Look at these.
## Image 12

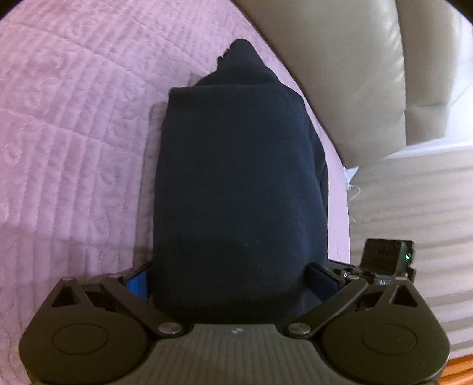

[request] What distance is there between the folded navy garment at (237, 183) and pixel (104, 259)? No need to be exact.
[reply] 0.09 m
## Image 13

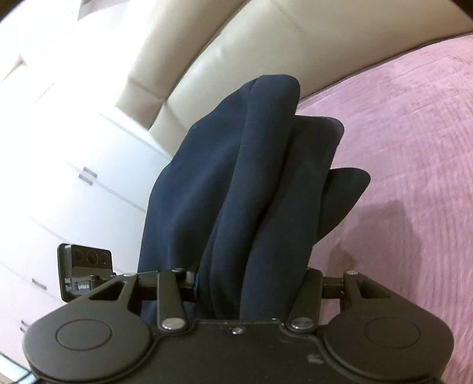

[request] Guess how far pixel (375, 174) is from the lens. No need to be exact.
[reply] 0.30 m
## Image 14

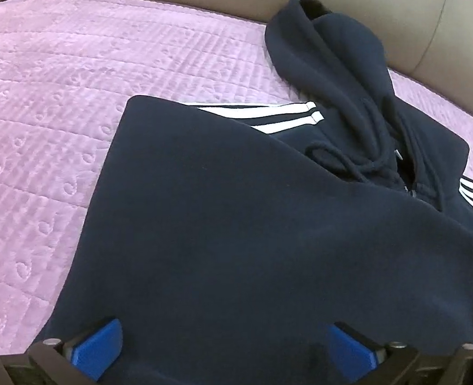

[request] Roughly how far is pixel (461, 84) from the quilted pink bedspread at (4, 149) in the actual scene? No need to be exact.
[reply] 0.65 m
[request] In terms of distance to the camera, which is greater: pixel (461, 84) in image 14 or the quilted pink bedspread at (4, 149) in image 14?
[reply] pixel (461, 84) in image 14
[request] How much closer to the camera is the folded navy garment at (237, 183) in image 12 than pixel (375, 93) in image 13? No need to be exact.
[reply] 0.24 m
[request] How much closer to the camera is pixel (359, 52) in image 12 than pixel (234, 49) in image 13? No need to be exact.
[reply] 0.16 m
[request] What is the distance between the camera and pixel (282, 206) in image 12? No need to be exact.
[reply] 0.13 m
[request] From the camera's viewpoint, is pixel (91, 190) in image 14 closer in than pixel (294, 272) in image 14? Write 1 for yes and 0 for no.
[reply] 0
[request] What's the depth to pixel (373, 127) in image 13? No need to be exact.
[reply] 0.34 m
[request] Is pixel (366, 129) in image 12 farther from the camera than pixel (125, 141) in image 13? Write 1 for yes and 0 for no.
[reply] 0
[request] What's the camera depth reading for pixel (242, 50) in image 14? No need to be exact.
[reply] 0.42 m
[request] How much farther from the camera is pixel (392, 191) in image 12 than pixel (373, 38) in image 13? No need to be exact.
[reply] 0.85 m
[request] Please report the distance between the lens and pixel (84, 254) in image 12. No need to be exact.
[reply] 0.10 m
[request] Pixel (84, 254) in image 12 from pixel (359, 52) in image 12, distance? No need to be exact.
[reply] 0.62 m
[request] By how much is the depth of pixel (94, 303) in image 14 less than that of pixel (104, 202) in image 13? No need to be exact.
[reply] 1.23 m
